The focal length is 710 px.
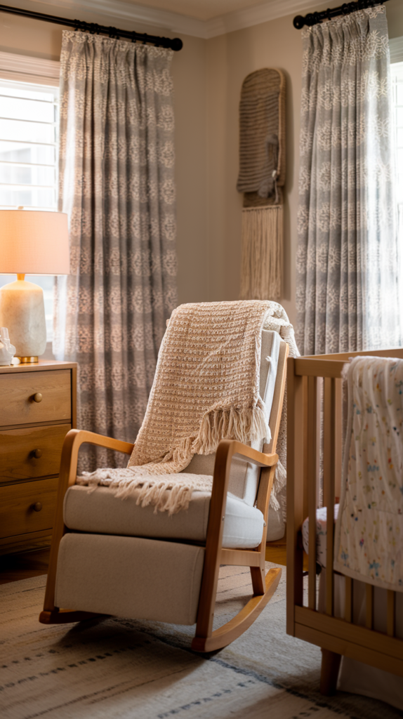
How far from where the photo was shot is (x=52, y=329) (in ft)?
11.0

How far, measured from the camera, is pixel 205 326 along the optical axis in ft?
8.31

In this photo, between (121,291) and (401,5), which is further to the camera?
(121,291)

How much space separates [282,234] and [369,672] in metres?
2.20

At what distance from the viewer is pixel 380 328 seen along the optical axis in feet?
9.65

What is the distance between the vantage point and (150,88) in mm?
3447

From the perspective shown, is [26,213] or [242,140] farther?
[242,140]

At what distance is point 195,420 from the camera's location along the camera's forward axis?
2.43m

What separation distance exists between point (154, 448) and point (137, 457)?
67mm

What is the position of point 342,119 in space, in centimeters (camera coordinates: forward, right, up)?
(300, 60, 102)

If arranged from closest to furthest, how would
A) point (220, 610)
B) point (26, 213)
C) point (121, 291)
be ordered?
point (220, 610)
point (26, 213)
point (121, 291)

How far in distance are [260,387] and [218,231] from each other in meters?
1.73

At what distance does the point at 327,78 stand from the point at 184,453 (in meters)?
1.78

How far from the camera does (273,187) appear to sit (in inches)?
135

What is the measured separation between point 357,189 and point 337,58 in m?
0.57

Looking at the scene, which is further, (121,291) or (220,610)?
(121,291)

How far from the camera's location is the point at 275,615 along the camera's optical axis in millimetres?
2256

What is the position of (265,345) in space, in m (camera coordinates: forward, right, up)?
(2.39, 0.22, 0.05)

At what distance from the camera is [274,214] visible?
3.47 meters

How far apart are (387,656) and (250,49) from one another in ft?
9.87

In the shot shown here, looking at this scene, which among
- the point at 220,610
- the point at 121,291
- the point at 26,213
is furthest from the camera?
the point at 121,291

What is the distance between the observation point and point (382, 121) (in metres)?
2.89

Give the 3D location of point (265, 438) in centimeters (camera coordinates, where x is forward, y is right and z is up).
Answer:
(229, 20, -25)
